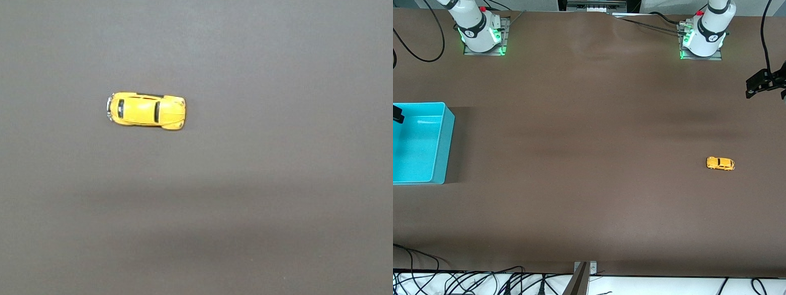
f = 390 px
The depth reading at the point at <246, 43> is 56.1cm.
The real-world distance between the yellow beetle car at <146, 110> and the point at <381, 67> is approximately 34.2cm.
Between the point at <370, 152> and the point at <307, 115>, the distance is 11.1cm.
